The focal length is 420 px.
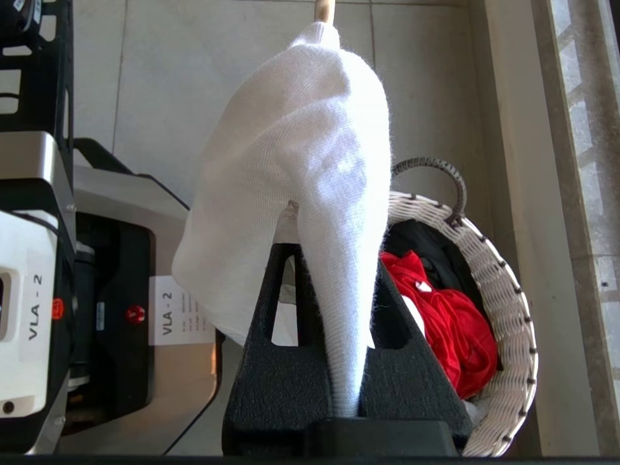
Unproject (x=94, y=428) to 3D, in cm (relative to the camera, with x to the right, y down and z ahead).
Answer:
(-30.1, 27.4, 56.3)

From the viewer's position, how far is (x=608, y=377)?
628 millimetres

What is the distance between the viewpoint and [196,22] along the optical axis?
1025 mm

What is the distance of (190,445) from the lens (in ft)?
2.66

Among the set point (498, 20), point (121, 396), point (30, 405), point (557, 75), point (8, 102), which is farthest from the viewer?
point (498, 20)

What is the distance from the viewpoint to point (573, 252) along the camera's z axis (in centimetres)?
69.7

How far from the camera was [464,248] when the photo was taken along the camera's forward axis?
63.2 cm

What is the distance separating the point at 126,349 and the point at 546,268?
28.95 inches

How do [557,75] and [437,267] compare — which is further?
[557,75]

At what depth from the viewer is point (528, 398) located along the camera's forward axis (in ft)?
1.78

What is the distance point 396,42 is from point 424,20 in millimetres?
100

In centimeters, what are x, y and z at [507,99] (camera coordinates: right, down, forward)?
(42.1, -28.3, 91.7)

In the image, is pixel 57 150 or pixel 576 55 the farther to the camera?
pixel 576 55

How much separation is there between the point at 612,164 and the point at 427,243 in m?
0.36

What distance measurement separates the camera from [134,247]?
63.2 centimetres

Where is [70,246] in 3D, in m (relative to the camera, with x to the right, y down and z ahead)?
(-0.269, 0.016, 0.454)

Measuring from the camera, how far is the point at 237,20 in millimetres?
1036

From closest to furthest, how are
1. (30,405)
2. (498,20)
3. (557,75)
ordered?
(30,405), (557,75), (498,20)

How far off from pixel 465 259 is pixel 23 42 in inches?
25.01

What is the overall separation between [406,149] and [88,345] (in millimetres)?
774

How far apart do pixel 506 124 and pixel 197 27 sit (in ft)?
2.49

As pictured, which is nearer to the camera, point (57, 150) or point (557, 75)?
point (57, 150)

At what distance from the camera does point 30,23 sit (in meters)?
0.44
